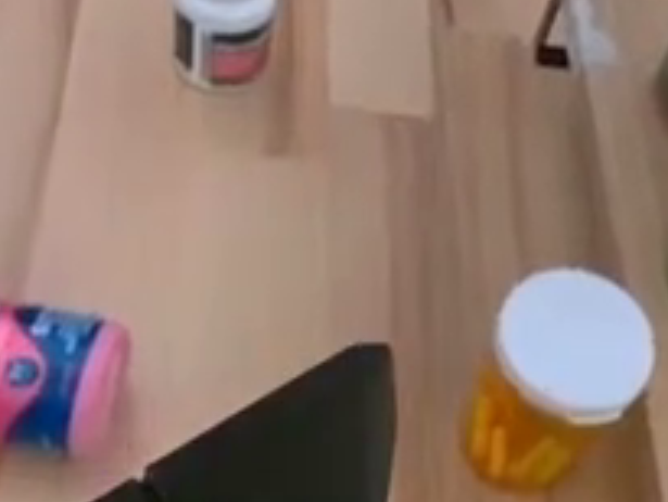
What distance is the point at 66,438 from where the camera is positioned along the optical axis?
300 millimetres

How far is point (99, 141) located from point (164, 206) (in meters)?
0.035

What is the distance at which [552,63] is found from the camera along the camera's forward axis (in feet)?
1.437

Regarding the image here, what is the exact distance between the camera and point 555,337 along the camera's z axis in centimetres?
28.6

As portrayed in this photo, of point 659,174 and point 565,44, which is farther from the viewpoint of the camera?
point 565,44

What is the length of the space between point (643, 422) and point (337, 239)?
126 mm

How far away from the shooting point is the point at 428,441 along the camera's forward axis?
33.6cm

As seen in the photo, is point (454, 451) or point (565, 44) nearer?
point (454, 451)

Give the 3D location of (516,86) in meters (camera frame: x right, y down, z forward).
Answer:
(0.075, -0.068, 0.429)

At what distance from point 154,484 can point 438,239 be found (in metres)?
0.307

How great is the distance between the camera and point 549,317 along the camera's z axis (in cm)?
29.0

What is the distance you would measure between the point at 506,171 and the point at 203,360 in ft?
0.446

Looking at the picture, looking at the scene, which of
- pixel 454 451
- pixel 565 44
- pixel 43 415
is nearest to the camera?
pixel 43 415

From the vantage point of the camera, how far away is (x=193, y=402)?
0.335 metres

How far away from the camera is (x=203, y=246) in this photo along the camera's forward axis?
367 mm

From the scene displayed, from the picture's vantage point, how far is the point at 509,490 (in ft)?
1.078

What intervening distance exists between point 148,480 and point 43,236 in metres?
0.293

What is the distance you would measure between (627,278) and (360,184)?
10.8cm

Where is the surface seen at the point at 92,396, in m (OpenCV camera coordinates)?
(-0.061, 0.038, 0.299)

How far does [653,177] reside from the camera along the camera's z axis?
0.354 metres

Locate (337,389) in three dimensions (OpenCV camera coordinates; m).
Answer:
(0.001, 0.012, 0.094)

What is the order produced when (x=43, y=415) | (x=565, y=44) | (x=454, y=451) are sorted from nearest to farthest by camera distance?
(x=43, y=415), (x=454, y=451), (x=565, y=44)
